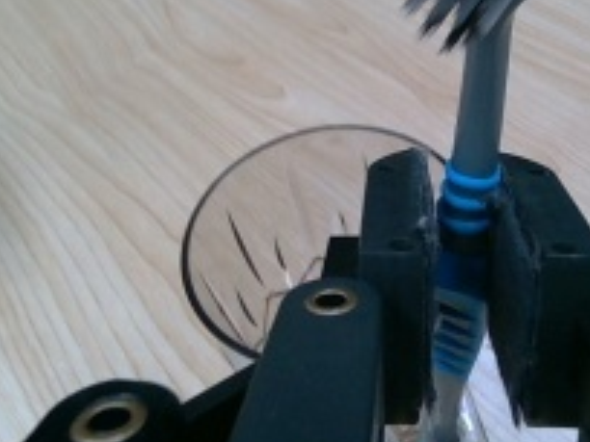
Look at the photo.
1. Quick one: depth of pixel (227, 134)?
0.343m
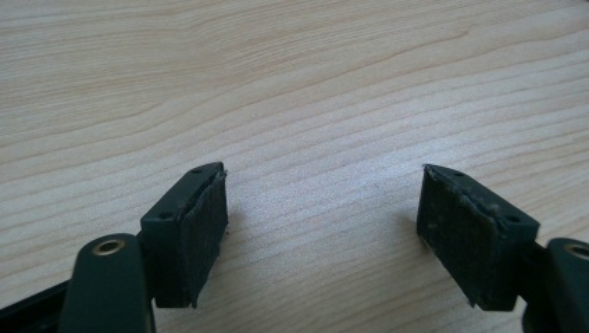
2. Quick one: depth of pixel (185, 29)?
0.159m
